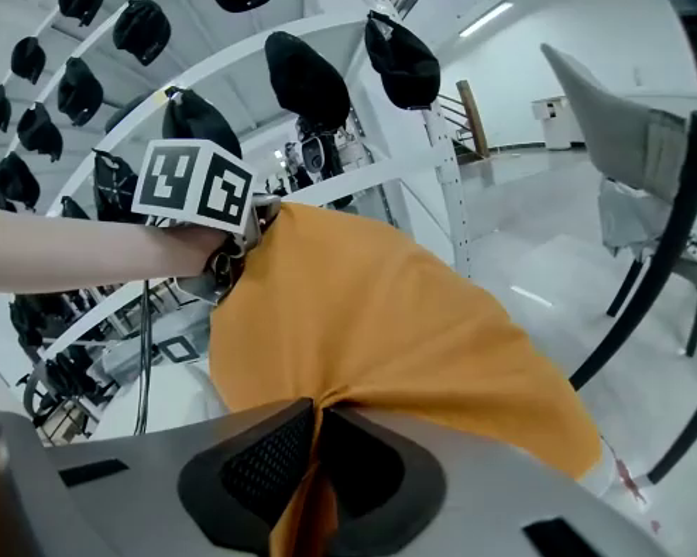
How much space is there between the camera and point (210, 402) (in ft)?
1.305

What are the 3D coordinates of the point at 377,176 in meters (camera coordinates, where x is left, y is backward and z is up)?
(-0.074, -0.504, 0.250)

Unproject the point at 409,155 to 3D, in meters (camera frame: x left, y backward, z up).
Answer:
(-0.159, -0.500, 0.309)

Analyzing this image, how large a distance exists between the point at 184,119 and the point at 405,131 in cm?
86.2

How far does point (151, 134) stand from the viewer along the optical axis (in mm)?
388

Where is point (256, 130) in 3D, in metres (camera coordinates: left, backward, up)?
(0.411, -0.836, 0.707)

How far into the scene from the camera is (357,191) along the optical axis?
506 mm

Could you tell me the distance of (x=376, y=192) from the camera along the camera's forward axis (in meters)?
1.089

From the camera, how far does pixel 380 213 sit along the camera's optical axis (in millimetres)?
1146

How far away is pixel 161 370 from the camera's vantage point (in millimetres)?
501

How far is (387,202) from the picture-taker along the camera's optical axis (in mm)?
1102

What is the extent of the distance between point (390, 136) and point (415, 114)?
0.549ft

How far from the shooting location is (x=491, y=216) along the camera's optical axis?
4.359 feet

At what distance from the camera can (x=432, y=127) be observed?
0.482 m
